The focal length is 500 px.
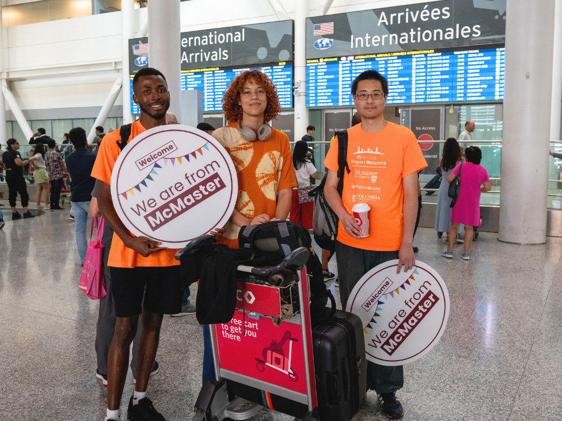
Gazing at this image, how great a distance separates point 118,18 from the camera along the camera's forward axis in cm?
1522

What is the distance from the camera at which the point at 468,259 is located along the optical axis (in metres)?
5.85

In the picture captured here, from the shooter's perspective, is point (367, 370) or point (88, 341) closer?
point (367, 370)

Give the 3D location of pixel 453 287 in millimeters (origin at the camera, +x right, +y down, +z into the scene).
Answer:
(1603, 718, 4644)

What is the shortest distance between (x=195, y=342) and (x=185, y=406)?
0.86 meters

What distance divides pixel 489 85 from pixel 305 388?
9.26 meters

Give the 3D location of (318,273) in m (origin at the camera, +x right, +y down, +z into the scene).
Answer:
(0.15, 0.26, 2.03)

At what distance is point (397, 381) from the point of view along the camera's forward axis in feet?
7.97

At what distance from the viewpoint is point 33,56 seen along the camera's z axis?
16919mm

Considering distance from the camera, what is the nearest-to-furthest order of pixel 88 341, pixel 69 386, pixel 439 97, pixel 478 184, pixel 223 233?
pixel 223 233, pixel 69 386, pixel 88 341, pixel 478 184, pixel 439 97

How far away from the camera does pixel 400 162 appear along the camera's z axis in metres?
2.29

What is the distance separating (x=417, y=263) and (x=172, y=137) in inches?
50.2

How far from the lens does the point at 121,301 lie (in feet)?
6.94

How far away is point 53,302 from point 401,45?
8564 millimetres

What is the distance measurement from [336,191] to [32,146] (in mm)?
11670

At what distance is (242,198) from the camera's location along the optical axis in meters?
2.24

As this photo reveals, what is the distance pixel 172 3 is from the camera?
7.59 meters

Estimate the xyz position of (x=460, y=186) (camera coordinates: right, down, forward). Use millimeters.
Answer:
(2251, -306, 6267)

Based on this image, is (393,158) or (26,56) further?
(26,56)

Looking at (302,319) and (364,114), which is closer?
(302,319)

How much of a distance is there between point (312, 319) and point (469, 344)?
171cm

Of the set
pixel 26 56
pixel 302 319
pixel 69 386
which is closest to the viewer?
pixel 302 319

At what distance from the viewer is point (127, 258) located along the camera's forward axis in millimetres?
2067
